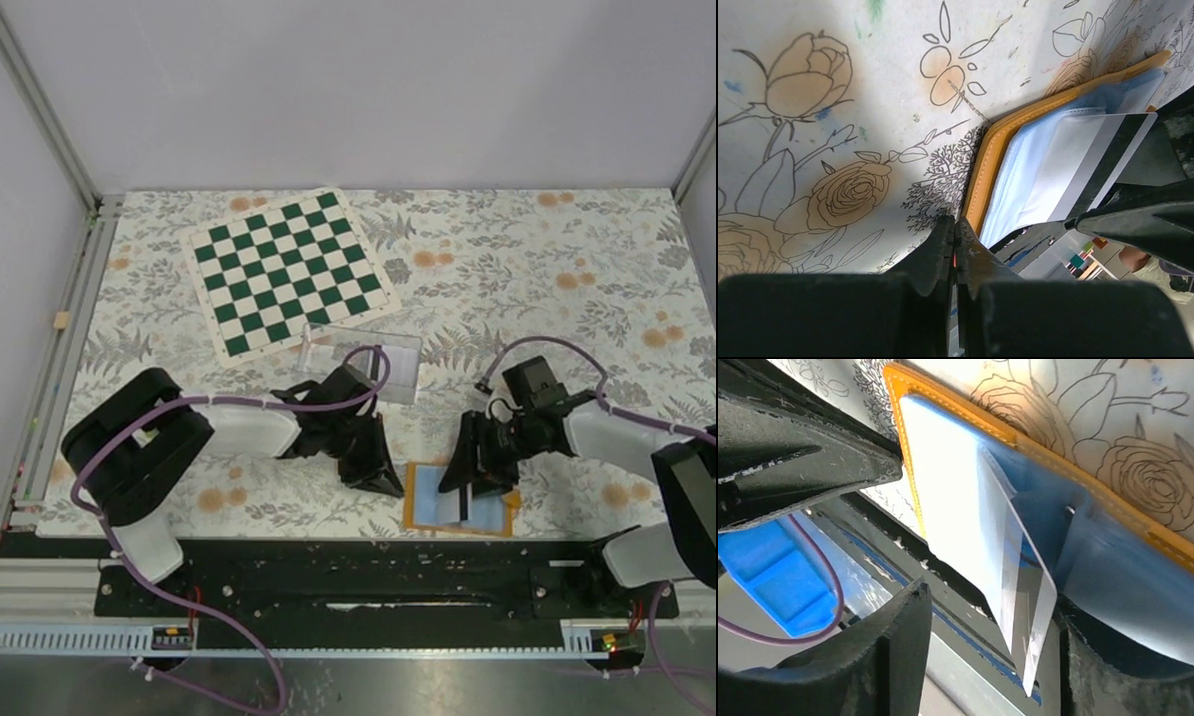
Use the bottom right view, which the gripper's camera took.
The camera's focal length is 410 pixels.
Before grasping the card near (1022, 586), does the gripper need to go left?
No

